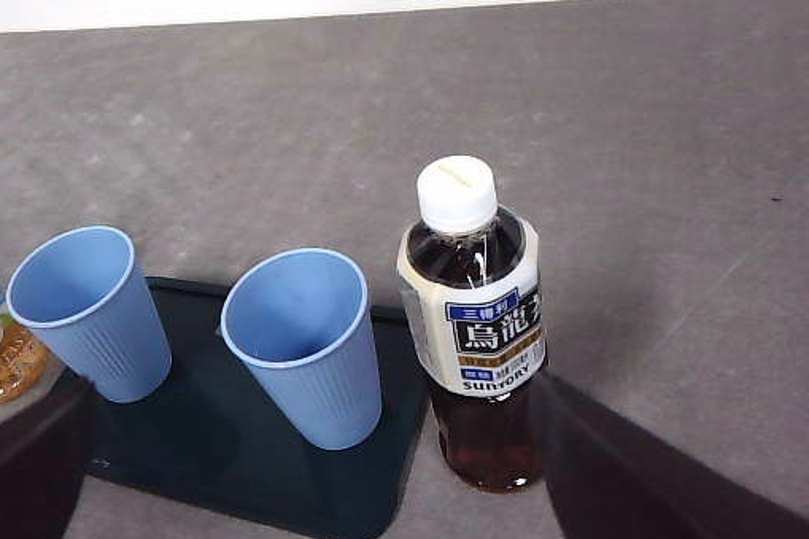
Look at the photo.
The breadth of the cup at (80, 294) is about 2.8 inches.
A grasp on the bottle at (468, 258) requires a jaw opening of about 2.2 inches.
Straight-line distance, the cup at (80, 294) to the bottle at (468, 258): 11.7 inches.
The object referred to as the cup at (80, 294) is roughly 4.7 inches long.
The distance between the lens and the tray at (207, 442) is 18.2 inches.
